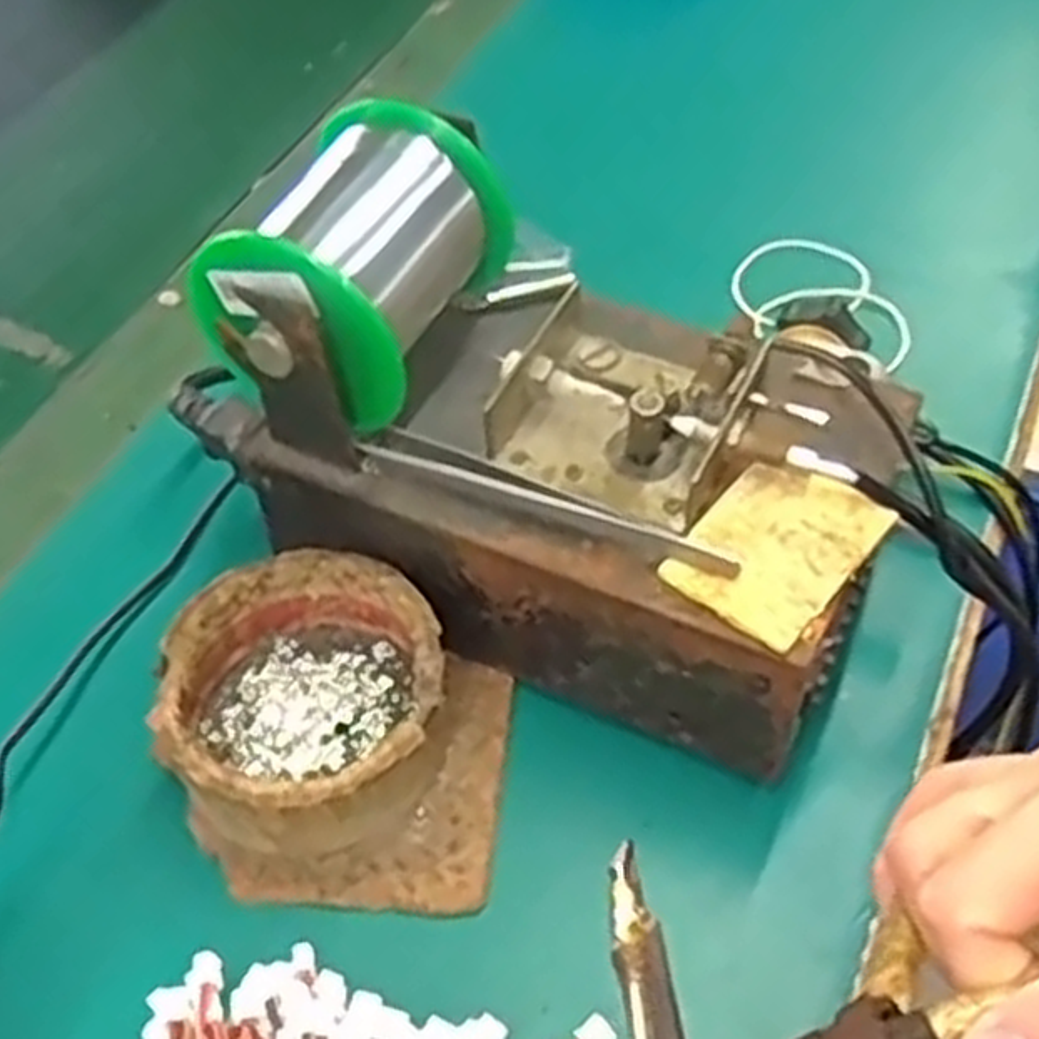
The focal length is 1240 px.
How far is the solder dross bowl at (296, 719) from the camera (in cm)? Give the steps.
Edge pixels: (296, 550), (296, 854)
True span: about 9.1 cm
Apparent span = 854 - 550 = 304 px
Depth = focal length * true span / apparent span = 1240 * 9.1 / 304 = 37.1 cm
